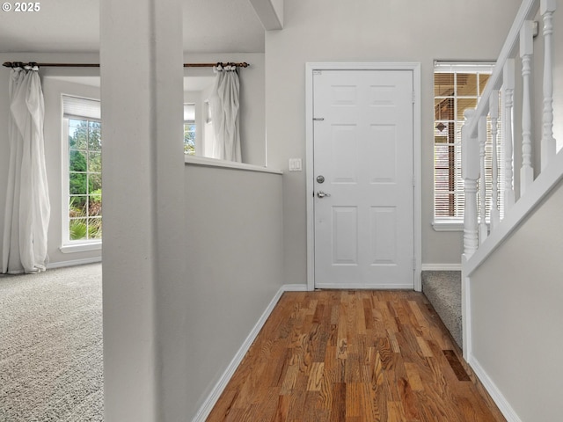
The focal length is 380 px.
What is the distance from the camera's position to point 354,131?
342 centimetres

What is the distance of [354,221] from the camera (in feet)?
11.3

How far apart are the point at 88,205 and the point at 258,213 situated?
3.54 metres

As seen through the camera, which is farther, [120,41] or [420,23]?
[420,23]

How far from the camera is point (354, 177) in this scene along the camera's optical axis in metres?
3.43

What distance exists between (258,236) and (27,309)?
2007mm

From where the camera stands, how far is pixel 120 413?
43.6 inches

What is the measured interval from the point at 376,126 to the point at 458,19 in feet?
3.90

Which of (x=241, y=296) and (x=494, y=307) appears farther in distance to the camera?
(x=241, y=296)

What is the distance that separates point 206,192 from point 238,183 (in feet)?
1.65

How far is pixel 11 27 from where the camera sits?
3.91 meters

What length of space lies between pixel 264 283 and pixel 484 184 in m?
1.55

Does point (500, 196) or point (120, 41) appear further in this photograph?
point (500, 196)

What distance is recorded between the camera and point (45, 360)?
6.60 ft

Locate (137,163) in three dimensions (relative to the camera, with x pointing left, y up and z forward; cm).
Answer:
(42, 14, 109)

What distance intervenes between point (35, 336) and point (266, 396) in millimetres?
1675

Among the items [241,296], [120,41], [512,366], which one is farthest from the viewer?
[241,296]

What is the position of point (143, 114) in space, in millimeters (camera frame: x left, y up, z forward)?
(396, 277, 1080)

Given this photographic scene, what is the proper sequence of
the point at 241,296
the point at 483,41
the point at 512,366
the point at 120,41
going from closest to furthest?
the point at 120,41 < the point at 512,366 < the point at 241,296 < the point at 483,41

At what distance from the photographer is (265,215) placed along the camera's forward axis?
2750 millimetres

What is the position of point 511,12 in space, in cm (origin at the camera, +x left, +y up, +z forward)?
(-205, 177, 334)

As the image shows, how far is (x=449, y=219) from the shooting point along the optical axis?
3.51 metres

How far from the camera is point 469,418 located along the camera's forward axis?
1.45 meters
